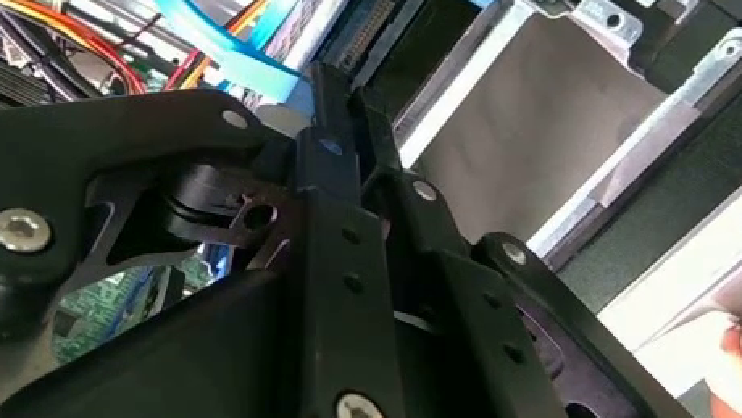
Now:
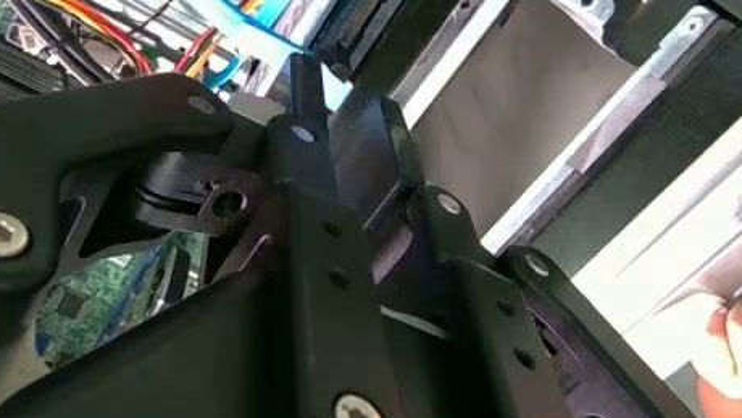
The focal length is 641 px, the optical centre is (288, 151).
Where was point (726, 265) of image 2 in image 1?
[741, 282]
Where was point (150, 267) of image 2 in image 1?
[144, 285]
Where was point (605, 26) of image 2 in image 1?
[632, 49]
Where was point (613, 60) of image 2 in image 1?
[641, 86]
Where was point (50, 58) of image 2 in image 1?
[35, 73]
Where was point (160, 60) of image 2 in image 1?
[153, 73]
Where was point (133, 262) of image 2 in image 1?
[125, 280]
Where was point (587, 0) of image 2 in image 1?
[613, 21]
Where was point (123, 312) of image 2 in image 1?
[116, 331]
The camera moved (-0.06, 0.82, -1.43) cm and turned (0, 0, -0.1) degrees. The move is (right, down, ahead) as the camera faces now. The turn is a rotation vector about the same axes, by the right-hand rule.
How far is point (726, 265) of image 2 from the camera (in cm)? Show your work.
In image 1: (741, 282)
Lens distortion: small
Without the rotation = (741, 282) rotated by (0, 0, 0.1) degrees = (741, 283)
Parallax in y = 283 - 265 = 18 px
Pixels from centre = 283 - 151 = 132 px
Depth = (focal length · move down - pixels from centre · move ahead) / parallax = (641 · 0.82 - 132 · (-1.43)) / 18 = (525.62 - (-188.76)) / 18 = 714.38 / 18 = 39.7 cm
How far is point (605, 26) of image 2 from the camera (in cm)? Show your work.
In image 1: (632, 49)
Lens distortion: small
Without the rotation = (632, 49) rotated by (0, 0, 0.1) degrees = (632, 50)
Parallax in x = 632 - 605 = 27 px
Pixels from centre = 632 - 288 = 344 px
Depth = (focal length · move right - pixels from centre · move ahead) / parallax = (641 · (-0.06) - 344 · (-1.43)) / 27 = (-38.46 - (-491.92)) / 27 = 453.46 / 27 = 16.8 cm
